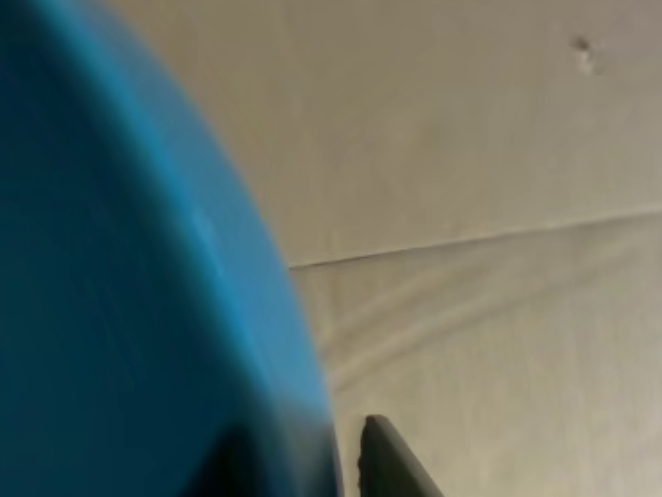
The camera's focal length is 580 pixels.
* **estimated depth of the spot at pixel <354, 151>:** 0.44 m
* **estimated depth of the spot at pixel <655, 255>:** 0.40 m
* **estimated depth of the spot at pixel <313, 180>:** 0.45 m
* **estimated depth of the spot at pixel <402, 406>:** 0.48 m
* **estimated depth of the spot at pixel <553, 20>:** 0.38 m
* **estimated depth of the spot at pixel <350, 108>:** 0.43 m
